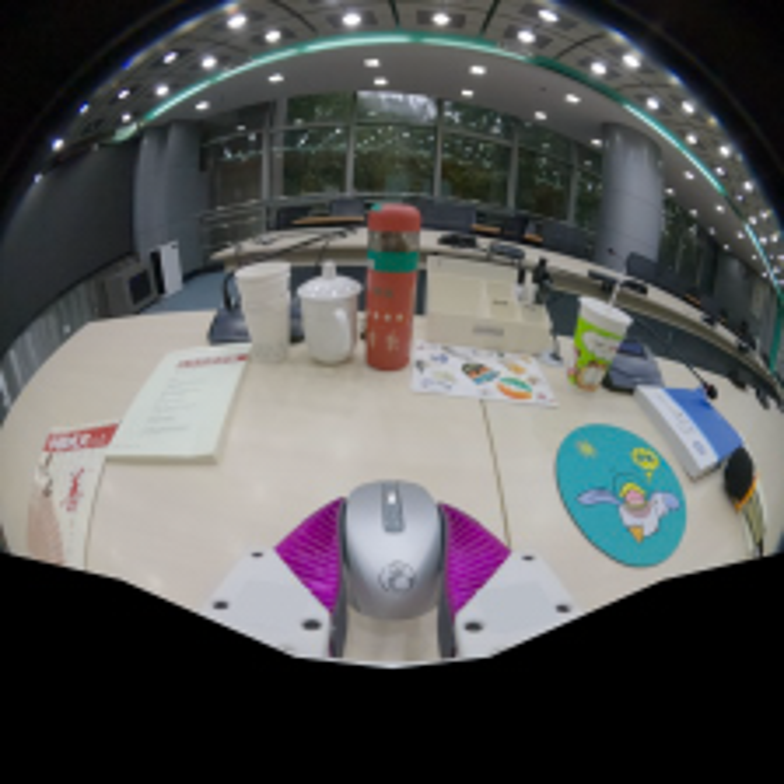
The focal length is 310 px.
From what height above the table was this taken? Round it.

23 cm

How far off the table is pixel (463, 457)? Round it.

0 cm

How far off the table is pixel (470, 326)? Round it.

4 cm

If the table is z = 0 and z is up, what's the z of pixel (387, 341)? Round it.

5 cm

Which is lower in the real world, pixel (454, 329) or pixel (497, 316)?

pixel (454, 329)

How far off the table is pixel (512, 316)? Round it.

5 cm

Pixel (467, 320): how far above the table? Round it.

5 cm

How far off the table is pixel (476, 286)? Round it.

9 cm

